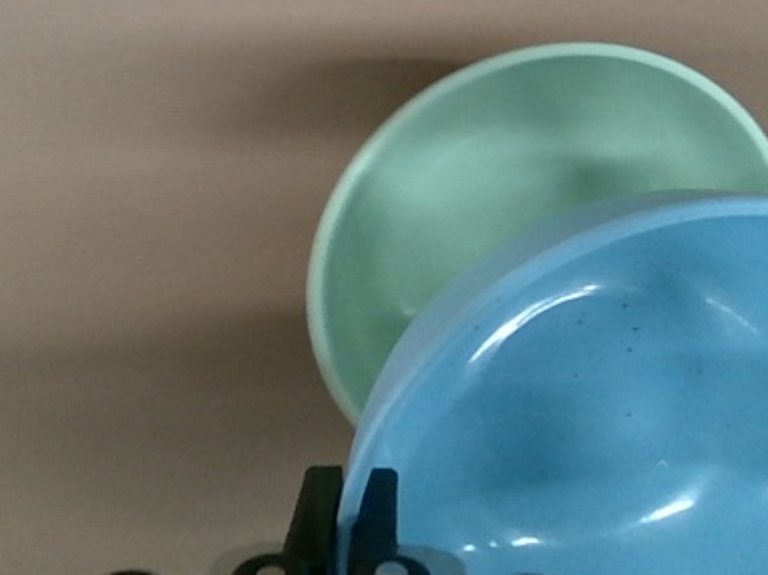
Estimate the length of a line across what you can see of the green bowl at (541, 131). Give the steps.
True size ≈ 12.3 cm
Edges: (308, 297), (714, 84)
Size in pixels = √((714 − 308)² + (297 − 84)²) = 458 px
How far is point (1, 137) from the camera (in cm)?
23.9
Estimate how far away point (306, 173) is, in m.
0.252
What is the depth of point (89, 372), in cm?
26.8
